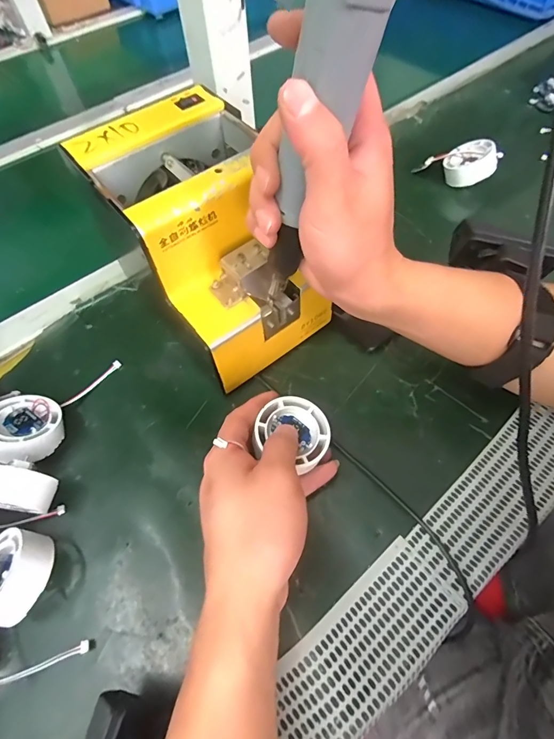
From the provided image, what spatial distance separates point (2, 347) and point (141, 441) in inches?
7.62

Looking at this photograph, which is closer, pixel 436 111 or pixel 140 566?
pixel 140 566

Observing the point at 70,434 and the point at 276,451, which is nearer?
the point at 276,451

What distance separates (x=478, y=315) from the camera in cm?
23.4

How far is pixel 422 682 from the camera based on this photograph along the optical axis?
362 millimetres

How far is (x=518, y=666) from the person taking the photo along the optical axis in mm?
347

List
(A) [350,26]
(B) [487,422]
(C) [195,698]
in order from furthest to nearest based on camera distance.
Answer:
1. (B) [487,422]
2. (C) [195,698]
3. (A) [350,26]

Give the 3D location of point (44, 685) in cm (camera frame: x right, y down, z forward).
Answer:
(-14.7, 19.9, 24.1)

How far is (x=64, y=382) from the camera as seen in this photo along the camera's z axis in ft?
1.154

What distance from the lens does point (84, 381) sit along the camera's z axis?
0.350 m

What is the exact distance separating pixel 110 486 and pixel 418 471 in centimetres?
23.9

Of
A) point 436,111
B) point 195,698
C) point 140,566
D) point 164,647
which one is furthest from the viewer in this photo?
point 436,111

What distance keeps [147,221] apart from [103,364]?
16.8 centimetres

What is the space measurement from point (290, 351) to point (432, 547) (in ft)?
0.619

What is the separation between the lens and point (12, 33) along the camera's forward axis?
77.5 cm

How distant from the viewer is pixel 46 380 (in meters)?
0.353

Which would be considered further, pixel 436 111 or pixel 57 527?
pixel 436 111

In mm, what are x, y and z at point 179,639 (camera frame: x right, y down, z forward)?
(-63, 175, 249)

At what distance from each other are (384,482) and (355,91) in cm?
24.2

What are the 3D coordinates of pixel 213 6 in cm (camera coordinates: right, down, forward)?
(-5.0, -28.2, 29.8)

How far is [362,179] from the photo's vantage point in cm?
18.4

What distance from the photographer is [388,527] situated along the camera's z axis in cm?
27.2

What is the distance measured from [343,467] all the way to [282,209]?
0.625 ft
